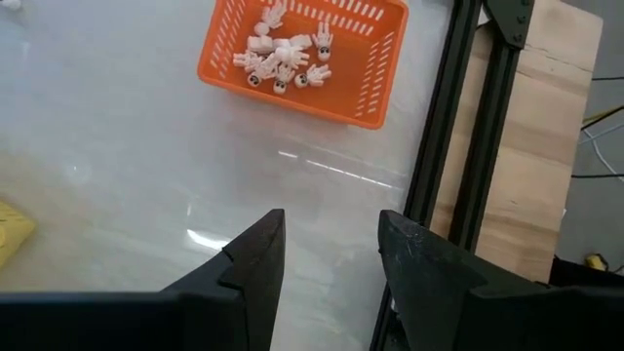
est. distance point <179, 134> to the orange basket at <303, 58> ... 5 in
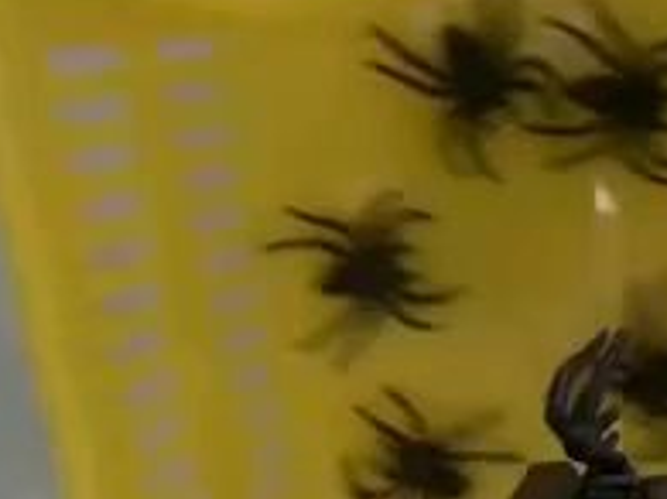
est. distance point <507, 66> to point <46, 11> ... 3 in
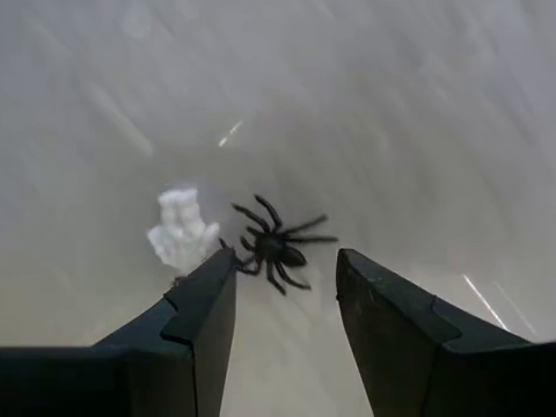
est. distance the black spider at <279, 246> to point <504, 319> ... 3 in
